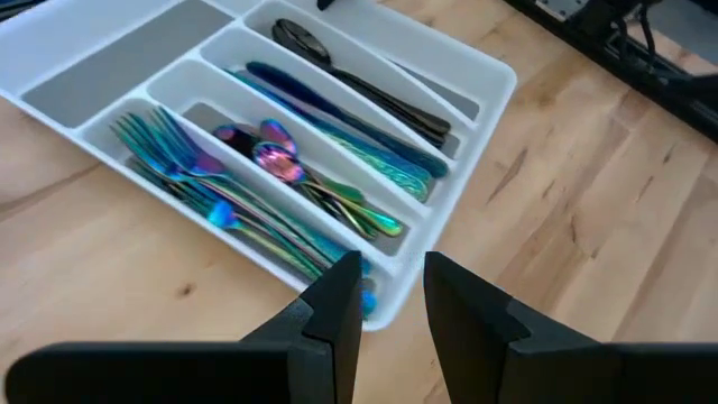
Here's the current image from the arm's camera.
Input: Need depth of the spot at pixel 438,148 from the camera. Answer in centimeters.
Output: about 35.7 centimeters
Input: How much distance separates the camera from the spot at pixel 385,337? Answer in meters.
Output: about 0.274 meters
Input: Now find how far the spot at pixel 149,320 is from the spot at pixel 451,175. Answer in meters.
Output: about 0.272 meters
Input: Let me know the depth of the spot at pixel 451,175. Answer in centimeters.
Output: about 34.3 centimeters
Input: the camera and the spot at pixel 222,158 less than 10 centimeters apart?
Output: no
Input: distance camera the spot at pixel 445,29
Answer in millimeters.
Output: about 483 millimeters
